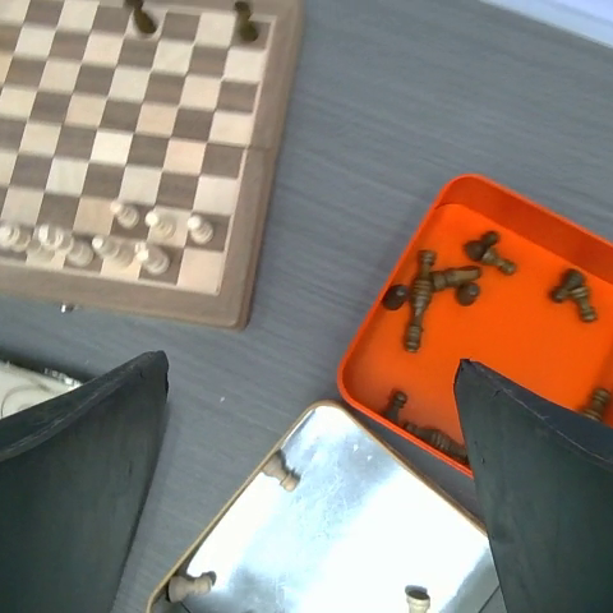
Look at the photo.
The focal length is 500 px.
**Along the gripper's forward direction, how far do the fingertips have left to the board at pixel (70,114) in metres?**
0.300 m.

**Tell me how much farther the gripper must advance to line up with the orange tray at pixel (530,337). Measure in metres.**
0.145 m.

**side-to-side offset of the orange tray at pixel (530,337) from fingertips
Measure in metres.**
0.164 m right.

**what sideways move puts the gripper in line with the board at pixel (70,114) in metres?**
0.203 m left.

